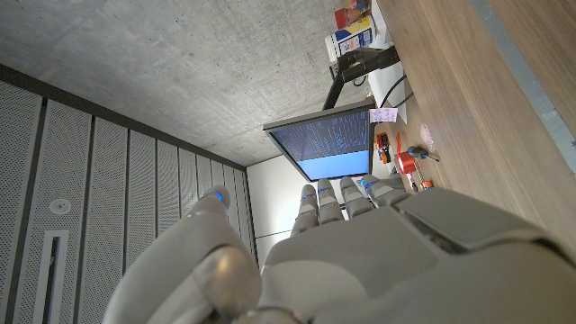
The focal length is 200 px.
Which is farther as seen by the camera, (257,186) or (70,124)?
(257,186)

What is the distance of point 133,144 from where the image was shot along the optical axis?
1.467 m

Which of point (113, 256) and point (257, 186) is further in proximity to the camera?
point (257, 186)

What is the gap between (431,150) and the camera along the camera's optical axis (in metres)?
0.603

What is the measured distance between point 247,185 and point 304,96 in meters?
1.490

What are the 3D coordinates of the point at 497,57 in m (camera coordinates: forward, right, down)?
(0.232, 0.242, -0.123)

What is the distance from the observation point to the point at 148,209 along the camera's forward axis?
1.447 meters

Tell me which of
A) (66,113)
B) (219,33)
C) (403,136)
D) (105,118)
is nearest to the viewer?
(403,136)

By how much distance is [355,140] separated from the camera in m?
0.796

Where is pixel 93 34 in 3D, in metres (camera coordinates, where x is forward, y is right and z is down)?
(0.931, -0.914, -0.589)

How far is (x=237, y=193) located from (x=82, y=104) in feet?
4.966

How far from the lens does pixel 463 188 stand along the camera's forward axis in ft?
1.256

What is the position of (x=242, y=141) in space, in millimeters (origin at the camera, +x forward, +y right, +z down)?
(2110, -491, -295)

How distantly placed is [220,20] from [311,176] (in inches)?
34.46

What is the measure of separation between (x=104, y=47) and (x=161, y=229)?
108.8 centimetres

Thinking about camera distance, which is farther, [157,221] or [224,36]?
[157,221]

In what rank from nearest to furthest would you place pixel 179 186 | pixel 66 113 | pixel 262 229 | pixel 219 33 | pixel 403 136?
pixel 403 136
pixel 219 33
pixel 66 113
pixel 179 186
pixel 262 229

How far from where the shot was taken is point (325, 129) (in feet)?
2.346

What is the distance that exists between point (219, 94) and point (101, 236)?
1.071 meters

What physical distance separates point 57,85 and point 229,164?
1480 millimetres

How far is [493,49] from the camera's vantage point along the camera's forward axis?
0.235 m

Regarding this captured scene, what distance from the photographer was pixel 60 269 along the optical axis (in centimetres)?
98.4

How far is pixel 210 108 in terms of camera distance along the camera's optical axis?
5.097ft
